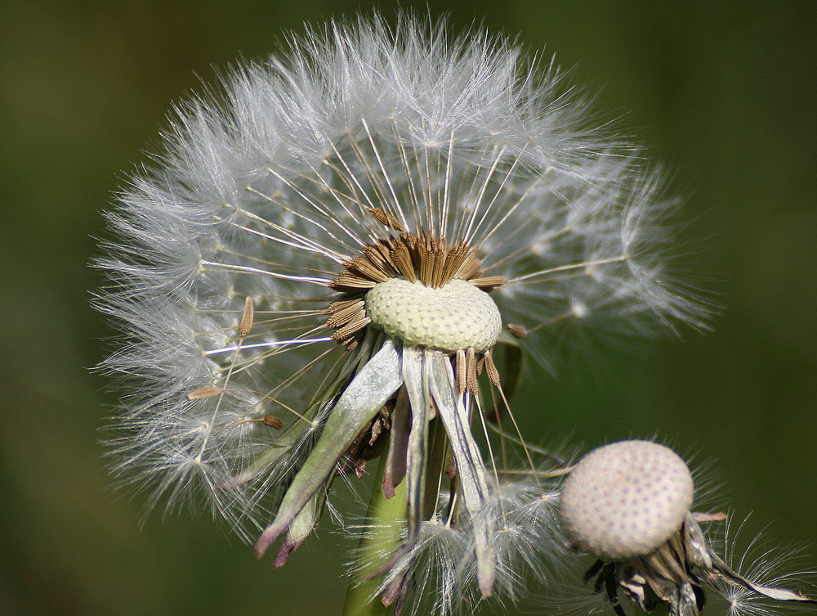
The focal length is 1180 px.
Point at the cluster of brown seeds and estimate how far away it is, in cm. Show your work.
Location: (395, 265)
Opposite edges: (324, 311), (468, 245)
Apparent size = sqrt((468 - 324)^2 + (311 - 245)^2) = 158 px
Real size: about 1.2 cm
Distance from the camera = focal length * real size / apparent size = 1180 * 1.2 / 158 = 9.0 cm
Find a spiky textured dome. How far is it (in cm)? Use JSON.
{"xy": [626, 499], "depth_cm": 7.6}
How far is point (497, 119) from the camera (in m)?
0.10
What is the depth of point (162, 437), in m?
0.09
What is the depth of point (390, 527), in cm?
8.6
